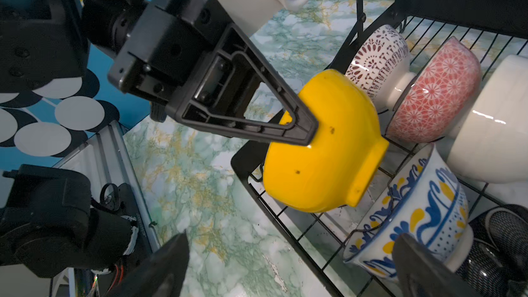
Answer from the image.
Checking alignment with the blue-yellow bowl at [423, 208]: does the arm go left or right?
right
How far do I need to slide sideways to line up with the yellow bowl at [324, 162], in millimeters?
right by 23 mm
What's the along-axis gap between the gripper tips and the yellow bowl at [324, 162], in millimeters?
~42 mm
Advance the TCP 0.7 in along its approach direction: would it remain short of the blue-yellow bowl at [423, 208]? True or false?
true
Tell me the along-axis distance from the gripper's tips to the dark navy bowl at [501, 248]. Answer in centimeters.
~5.2 cm
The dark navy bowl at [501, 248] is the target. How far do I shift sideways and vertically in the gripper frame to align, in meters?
right by 0.177 m / down by 0.075 m
